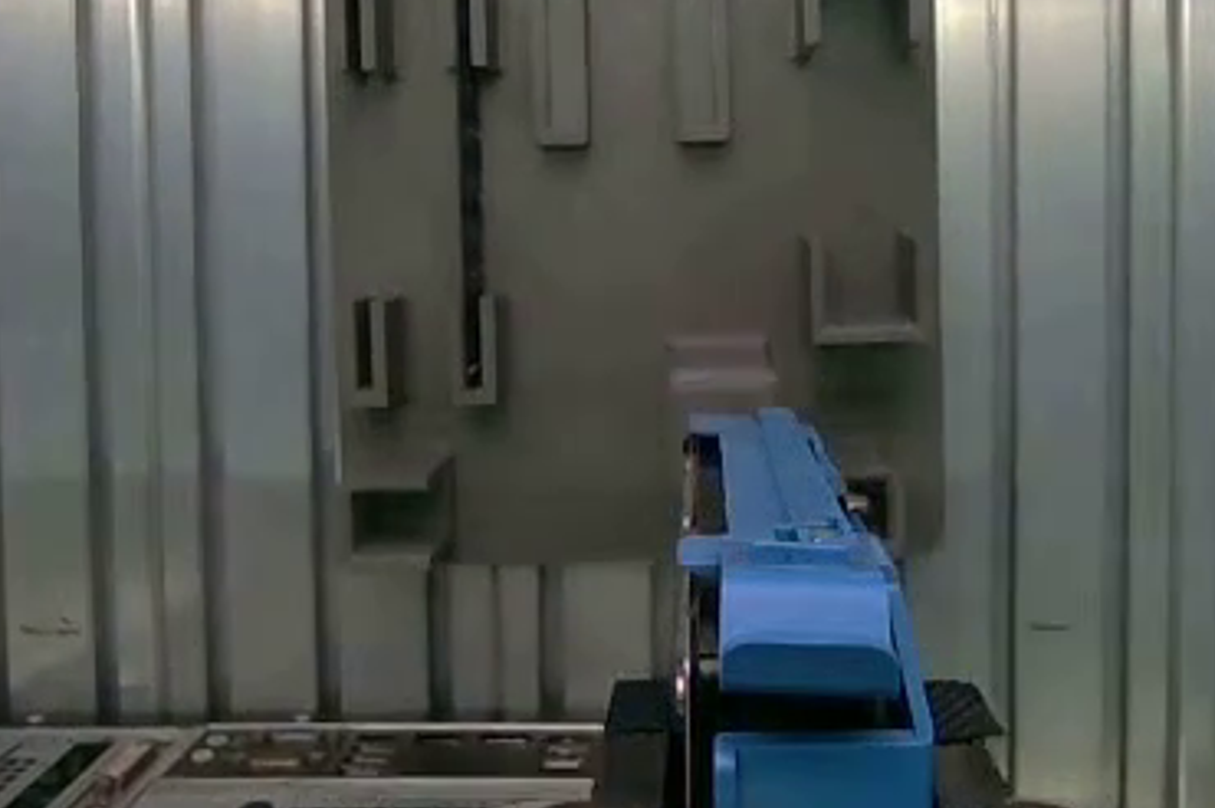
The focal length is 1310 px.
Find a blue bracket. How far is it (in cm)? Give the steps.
Position in the image: (822, 789)
Opposite edges: (720, 721), (923, 704)
Apparent size = sqrt((923 - 720)**2 + (721 - 704)**2) = 204 px
Physical size ~ 2.0 cm
Distance from the camera = focal length * physical size / apparent size = 1310 * 2.0 / 204 = 12.8 cm
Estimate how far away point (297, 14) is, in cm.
45.4
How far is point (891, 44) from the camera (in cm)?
44.2
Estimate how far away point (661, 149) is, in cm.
44.1
